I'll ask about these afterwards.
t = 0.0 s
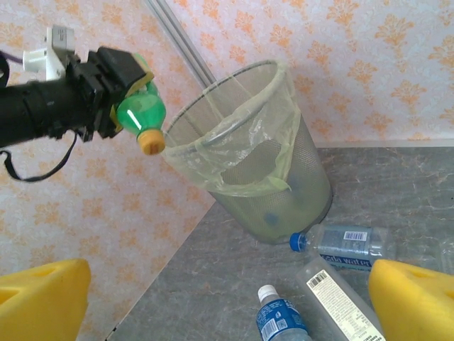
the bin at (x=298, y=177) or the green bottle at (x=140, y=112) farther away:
bin
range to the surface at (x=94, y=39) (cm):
64.8
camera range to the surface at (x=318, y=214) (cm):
52.9
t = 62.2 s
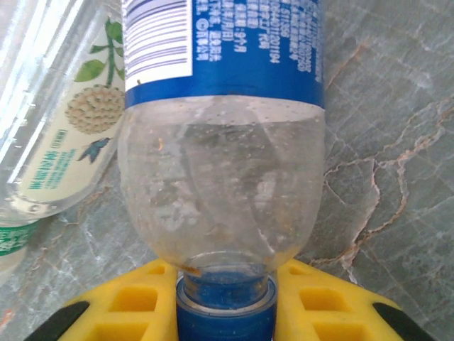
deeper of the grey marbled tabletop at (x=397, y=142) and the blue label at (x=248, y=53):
grey marbled tabletop
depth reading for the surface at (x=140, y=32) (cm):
6.5
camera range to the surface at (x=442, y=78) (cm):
9.1
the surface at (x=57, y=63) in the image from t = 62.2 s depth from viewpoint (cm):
8.6
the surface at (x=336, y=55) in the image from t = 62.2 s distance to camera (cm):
10.4
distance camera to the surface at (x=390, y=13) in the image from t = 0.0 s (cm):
45.4
